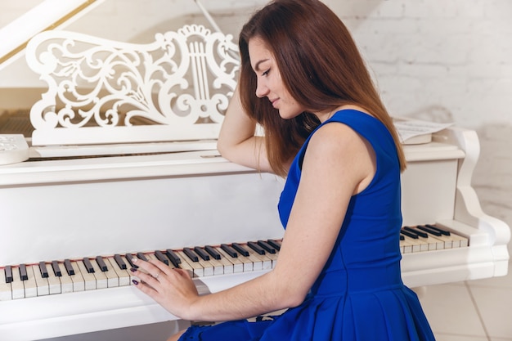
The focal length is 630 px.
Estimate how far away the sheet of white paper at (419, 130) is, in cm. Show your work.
Endpoints: (396, 129), (451, 125)
Real size ≈ 20.5 cm
Size in the image = sqrt((451 - 396)^2 + (129 - 125)^2) = 55 px
Depth = focal length * real size / size in the image = 630 * 20.5 / 55 = 234.8 cm
